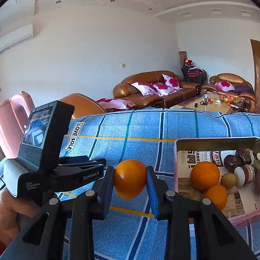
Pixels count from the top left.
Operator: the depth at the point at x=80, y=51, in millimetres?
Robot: Around 1833 mm.
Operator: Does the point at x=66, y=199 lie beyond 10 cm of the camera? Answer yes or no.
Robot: yes
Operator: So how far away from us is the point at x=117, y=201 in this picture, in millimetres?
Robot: Maybe 163 mm.
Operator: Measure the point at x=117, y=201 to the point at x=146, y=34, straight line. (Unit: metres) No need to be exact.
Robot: ~3.58 m
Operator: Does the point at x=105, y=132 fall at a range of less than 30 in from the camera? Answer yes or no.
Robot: yes
